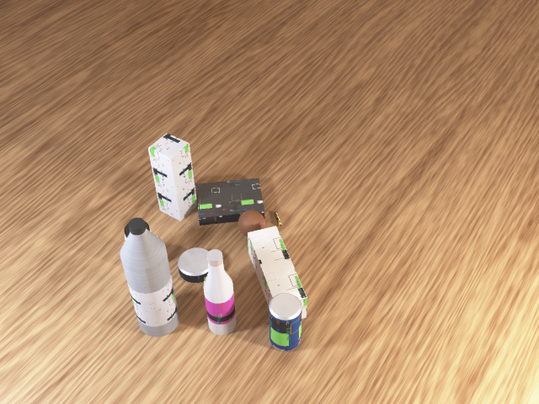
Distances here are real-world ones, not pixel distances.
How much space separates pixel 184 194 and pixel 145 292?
14.72 inches

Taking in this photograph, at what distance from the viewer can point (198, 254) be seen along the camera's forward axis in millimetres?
1467

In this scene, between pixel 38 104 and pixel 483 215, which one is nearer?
pixel 483 215

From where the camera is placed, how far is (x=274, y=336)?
129.3cm

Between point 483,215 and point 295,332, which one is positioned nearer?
point 295,332

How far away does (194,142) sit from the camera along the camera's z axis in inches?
71.25

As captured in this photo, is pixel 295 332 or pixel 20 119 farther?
pixel 20 119

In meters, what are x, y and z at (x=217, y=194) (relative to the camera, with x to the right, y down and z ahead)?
(-0.133, -0.018, 1.617)

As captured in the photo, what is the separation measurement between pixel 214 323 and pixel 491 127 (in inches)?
40.91

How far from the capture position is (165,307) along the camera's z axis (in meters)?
1.294

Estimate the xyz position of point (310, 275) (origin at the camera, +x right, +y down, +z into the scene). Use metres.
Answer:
(0.095, 0.171, 1.464)

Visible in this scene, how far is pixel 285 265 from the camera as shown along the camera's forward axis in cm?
139.1

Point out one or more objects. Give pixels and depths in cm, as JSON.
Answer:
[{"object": "can", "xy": [285, 321], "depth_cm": 124.2}, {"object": "ball", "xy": [251, 221], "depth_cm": 150.4}]

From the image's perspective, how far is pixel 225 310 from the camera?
129.4 cm

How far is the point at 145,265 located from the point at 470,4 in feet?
5.781

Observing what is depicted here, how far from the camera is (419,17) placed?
7.549ft

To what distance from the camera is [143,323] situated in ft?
4.352

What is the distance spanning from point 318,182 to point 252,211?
9.91 inches
